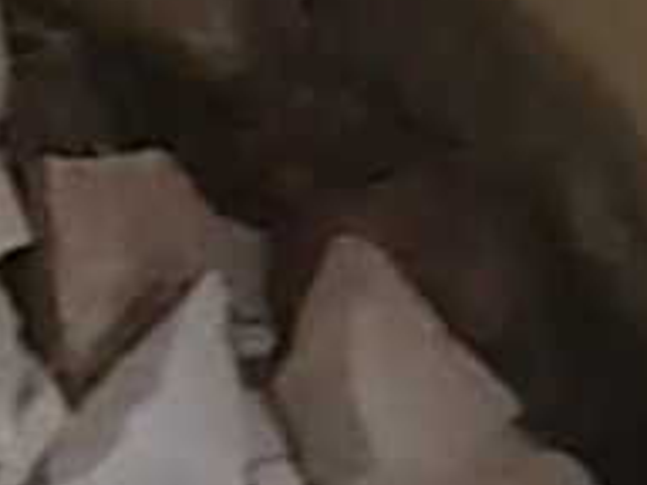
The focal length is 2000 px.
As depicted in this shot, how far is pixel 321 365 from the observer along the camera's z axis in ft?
2.260

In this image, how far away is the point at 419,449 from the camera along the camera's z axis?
0.690 m

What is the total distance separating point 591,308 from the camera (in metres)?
0.768

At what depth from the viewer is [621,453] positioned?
771 millimetres

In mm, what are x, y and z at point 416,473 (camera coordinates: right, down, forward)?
(31, 78, 693)

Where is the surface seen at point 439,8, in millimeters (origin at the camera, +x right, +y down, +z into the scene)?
(43, -87, 757)

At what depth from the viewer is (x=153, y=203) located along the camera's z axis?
0.707m

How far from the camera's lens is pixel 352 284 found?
0.682 metres

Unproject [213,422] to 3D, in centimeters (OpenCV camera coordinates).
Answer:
(-3.7, 6.1, 68.0)

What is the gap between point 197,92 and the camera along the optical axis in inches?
30.69

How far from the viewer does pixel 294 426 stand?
2.316 ft

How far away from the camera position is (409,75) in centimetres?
77.5
